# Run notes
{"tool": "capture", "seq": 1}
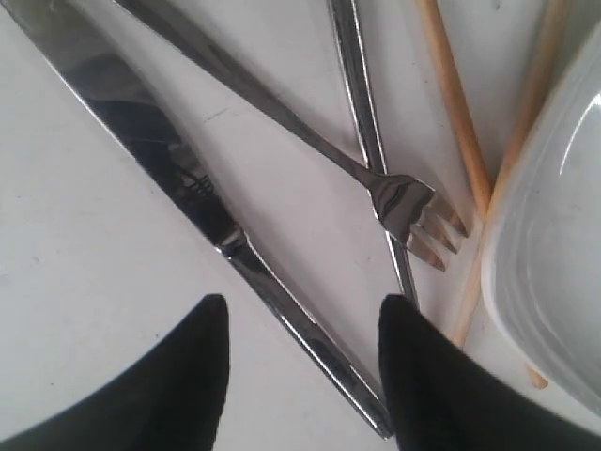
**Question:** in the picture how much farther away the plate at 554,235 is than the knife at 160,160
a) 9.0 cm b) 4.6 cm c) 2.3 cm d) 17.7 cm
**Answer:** b

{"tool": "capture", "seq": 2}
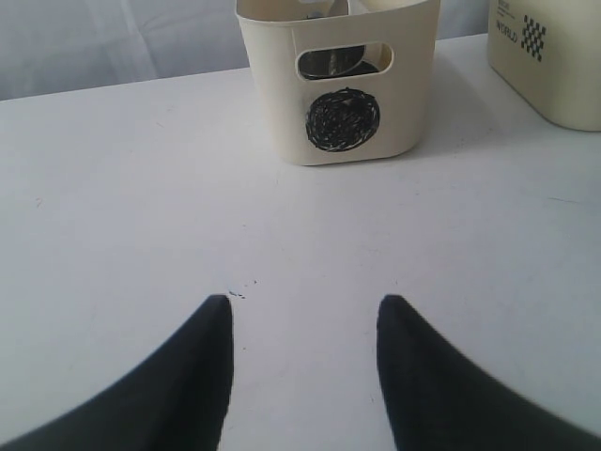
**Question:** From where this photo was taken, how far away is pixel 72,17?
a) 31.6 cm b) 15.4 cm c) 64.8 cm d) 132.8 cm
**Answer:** c

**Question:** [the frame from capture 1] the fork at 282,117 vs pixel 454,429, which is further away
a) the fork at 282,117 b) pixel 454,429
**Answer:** a

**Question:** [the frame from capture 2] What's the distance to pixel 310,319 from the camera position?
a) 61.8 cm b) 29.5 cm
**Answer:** b

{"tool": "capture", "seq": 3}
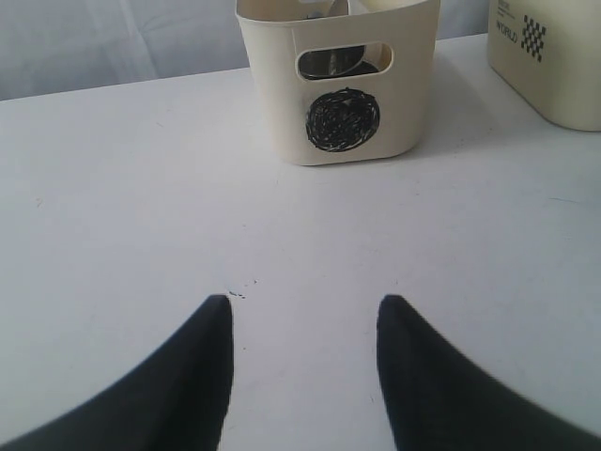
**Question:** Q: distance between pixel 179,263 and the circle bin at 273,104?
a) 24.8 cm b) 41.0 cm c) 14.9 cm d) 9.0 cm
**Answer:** c

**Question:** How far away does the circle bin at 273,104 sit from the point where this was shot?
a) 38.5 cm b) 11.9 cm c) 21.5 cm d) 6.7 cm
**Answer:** a

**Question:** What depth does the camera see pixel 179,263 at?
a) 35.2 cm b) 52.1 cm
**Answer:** a

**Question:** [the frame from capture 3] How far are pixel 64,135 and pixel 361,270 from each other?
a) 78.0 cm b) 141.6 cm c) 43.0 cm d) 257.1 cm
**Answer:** c

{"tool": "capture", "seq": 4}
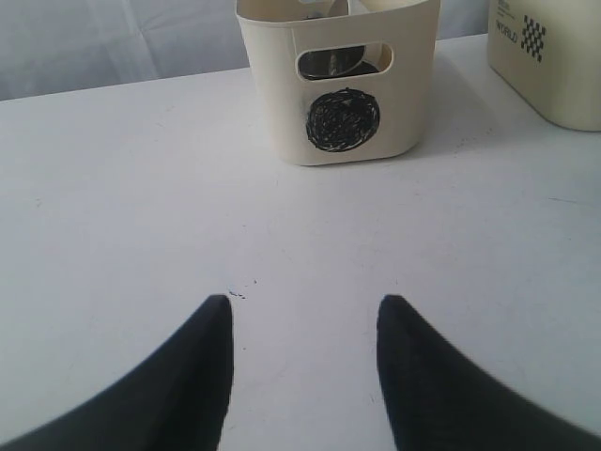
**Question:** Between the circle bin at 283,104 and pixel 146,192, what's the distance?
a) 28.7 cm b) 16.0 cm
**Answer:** b

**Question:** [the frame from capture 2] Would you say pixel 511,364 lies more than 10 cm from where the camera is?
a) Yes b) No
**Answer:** a

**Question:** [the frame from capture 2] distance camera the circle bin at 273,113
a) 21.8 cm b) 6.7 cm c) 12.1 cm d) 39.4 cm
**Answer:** d

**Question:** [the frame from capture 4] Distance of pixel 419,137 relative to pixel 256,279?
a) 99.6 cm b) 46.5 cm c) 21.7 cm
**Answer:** c

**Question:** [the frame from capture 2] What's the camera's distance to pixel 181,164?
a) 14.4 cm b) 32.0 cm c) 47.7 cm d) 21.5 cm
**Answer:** c

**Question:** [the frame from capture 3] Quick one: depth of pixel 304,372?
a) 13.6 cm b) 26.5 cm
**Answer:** b

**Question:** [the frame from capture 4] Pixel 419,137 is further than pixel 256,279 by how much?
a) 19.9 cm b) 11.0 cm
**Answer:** b

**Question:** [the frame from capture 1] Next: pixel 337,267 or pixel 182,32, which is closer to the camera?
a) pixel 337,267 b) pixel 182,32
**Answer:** b

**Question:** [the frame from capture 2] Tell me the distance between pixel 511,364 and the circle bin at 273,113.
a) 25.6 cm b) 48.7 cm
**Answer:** a

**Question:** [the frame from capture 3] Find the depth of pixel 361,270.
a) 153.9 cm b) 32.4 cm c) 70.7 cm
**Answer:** b

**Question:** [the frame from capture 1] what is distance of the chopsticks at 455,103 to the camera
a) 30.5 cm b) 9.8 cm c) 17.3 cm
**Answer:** c

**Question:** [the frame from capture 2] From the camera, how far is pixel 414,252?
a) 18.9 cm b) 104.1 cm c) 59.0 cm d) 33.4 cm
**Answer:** d

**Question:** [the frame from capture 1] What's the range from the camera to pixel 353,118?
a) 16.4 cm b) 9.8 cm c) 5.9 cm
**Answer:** a

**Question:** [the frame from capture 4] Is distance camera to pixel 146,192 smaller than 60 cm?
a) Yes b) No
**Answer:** a

